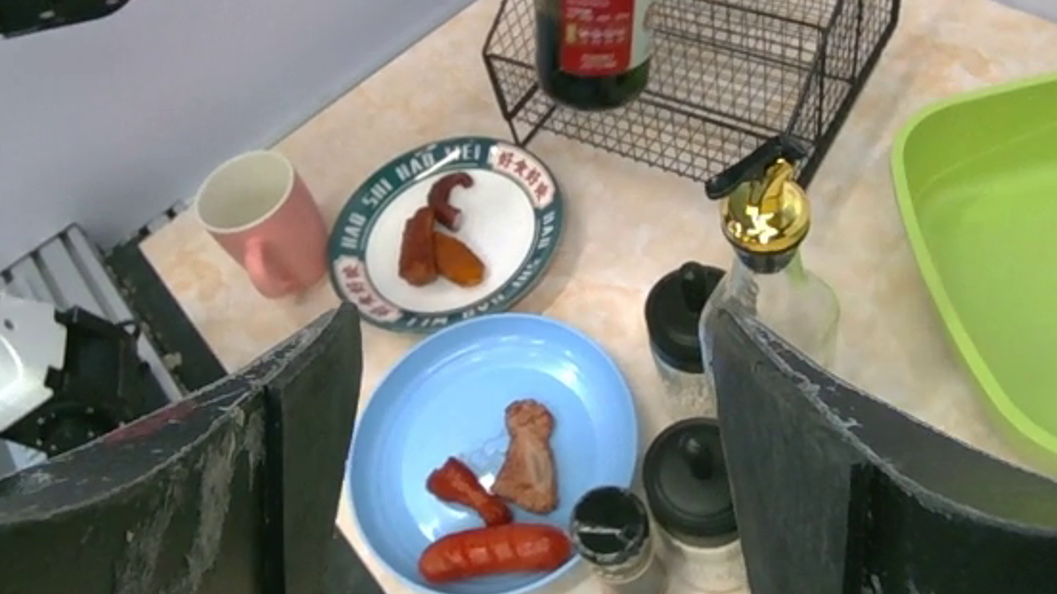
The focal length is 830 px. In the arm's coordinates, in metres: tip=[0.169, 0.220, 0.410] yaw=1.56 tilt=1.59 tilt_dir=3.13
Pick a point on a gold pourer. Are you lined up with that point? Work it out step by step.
Gold pourer: at (757, 186)
Going straight down, the gripper lands: below the image
Offset right in the image ≈ 0.060 m
Offset up in the image ≈ 0.135 m
Image right, in the arm's axes = (cos(yaw), sin(yaw)) = (cos(1.56), sin(1.56)) = (0.011, 1.000)
Image up, in the arm's axes = (-sin(yaw), cos(yaw)) = (-1.000, 0.011)
Move = offset right × image right + offset up × image up = 0.060 × (0.011, 1.000) + 0.135 × (-1.000, 0.011) = (-0.134, 0.061) m
New position = tip + move = (0.169, 0.220) + (-0.134, 0.061) = (0.035, 0.281) m
Distance to move = √((-0.134)² + 0.061²) = 0.147 m
Lined up (within 0.02 m)? 0.147 ≥ 0.02, so no
